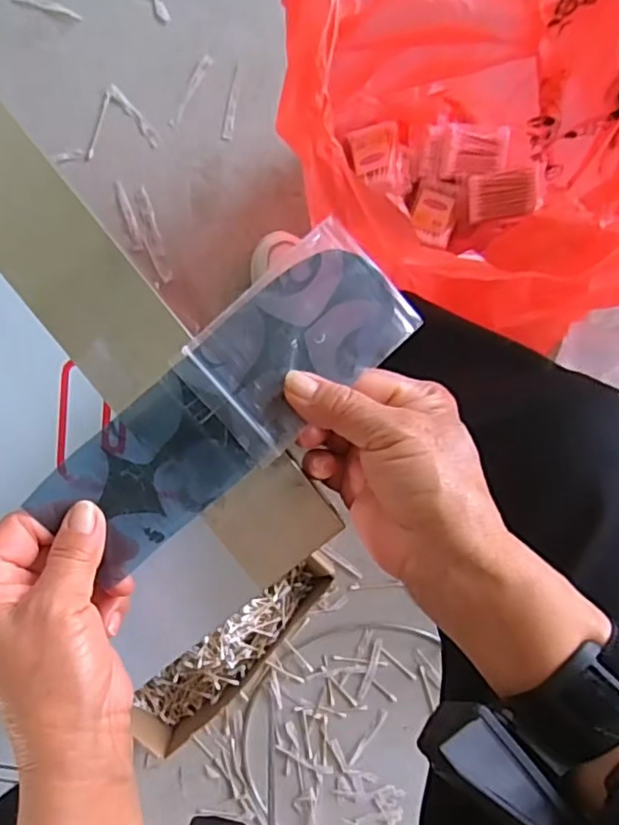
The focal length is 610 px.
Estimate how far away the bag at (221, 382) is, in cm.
29.0
